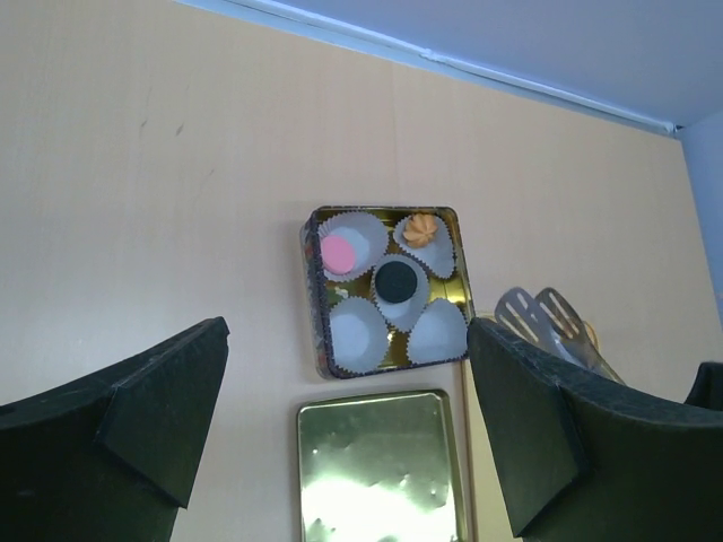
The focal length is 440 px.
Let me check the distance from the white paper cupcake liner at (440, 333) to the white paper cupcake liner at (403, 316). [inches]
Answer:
1.8 in
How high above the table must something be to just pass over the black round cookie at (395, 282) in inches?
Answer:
1.2 in
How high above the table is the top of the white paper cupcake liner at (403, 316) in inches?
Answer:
1.2 in
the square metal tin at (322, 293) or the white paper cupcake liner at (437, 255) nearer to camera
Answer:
the square metal tin
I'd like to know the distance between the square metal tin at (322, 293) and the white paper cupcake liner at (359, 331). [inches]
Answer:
2.5 in
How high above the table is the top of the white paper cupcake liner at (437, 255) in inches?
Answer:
1.3 in
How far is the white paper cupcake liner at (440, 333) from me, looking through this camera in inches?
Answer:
19.0 in
